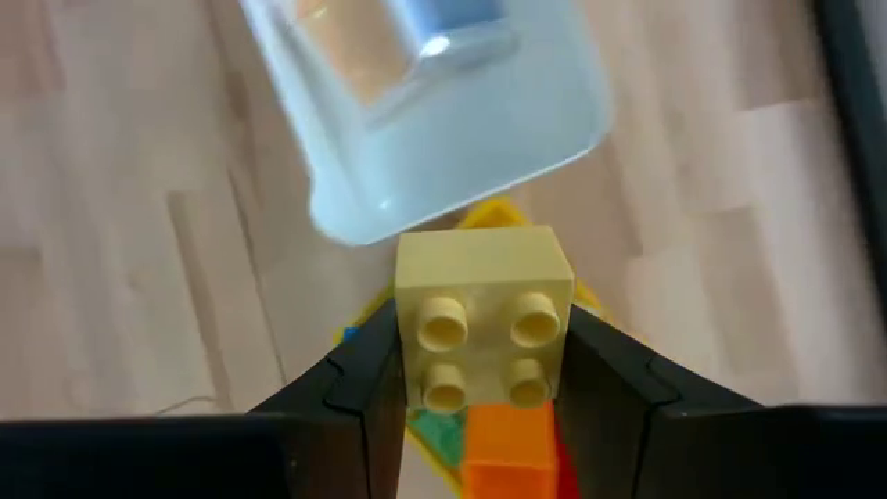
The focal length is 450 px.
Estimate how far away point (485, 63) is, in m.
0.26
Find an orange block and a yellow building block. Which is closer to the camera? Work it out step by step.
Orange block: pixel (509, 462), depth ≈ 15.9 cm
Yellow building block: pixel (485, 277), depth ≈ 8.1 cm
Compare the depths: 8.1 < 15.9
Closer to the camera: yellow building block
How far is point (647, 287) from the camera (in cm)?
27.2
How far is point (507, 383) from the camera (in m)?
0.09
